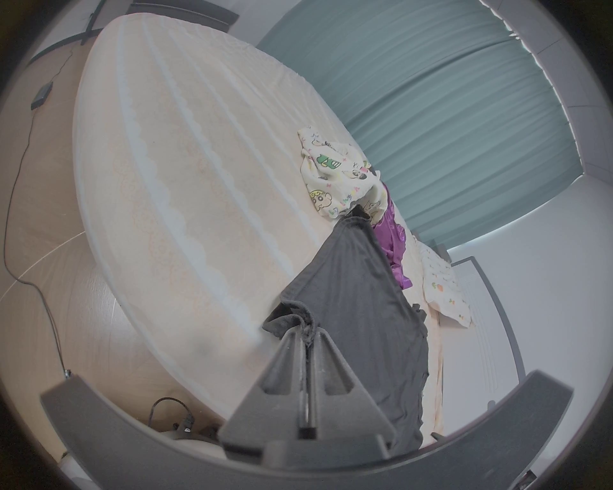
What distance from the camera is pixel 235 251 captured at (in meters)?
0.14

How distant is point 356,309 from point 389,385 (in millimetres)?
182

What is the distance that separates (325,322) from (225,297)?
115 millimetres

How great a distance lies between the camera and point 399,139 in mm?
1271

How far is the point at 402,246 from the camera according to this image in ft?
1.49

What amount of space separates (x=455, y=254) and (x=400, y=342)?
60.35 inches

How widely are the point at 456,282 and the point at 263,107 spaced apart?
1430 mm

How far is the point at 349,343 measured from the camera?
194 millimetres

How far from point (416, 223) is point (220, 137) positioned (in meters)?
1.87

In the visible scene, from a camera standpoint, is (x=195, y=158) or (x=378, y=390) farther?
(x=378, y=390)

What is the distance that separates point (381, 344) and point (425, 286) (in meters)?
0.74

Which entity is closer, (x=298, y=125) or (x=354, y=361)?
(x=354, y=361)

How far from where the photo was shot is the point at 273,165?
0.24 m

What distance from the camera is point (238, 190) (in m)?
0.17

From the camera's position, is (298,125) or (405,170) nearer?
(298,125)

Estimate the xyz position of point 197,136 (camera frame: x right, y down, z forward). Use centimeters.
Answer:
(-12.9, -12.9, 15.3)

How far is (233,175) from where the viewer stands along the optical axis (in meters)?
0.18

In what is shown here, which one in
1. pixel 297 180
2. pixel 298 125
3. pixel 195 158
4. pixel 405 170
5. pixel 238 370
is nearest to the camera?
pixel 238 370

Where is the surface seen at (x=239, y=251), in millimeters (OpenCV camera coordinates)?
(-62, 6, 148)

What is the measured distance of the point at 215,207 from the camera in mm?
145

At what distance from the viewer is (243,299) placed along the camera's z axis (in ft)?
0.44

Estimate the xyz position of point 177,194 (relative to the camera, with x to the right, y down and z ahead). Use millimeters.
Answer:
(-112, -44, 119)

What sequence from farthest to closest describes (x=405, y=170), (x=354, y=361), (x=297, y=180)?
(x=405, y=170) > (x=297, y=180) > (x=354, y=361)
